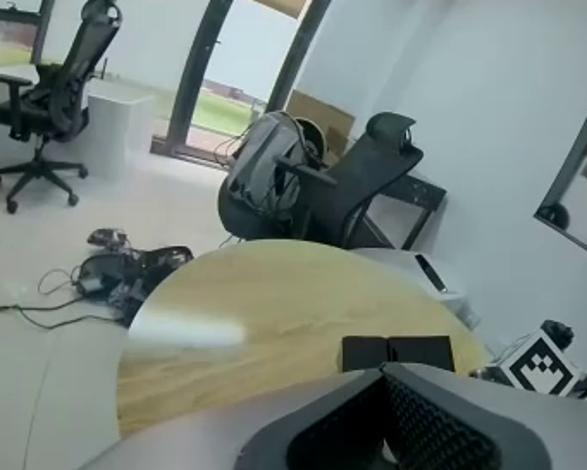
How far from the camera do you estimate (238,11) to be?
181.9cm

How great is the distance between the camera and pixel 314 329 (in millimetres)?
353

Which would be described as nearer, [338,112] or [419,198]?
[419,198]

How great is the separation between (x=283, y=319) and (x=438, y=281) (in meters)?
0.880

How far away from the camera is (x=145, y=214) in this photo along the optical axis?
1.606 metres

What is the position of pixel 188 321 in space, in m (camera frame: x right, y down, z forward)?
(-0.127, 0.100, 0.308)

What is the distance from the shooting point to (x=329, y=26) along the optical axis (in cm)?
174.4

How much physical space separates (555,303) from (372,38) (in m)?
2.263

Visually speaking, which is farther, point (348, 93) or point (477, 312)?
point (348, 93)

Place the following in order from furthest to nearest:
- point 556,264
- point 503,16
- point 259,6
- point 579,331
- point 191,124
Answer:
point 191,124, point 259,6, point 503,16, point 556,264, point 579,331

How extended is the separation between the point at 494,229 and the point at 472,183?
0.932ft

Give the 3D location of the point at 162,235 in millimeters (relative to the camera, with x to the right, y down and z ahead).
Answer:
(-754, 3, 1511)

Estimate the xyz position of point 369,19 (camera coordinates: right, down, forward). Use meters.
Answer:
(0.506, -1.783, 1.691)

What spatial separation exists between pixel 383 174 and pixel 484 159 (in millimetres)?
575

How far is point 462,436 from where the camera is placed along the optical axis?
5.5 cm

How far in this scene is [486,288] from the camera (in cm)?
91.3

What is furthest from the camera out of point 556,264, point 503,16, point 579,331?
point 503,16

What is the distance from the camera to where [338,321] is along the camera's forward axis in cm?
38.0

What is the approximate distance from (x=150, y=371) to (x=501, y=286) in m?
1.171

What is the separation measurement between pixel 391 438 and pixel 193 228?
171.8 cm

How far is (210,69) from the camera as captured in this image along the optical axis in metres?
2.071

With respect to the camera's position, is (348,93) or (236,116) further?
(236,116)

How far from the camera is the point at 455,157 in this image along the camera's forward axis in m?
1.187
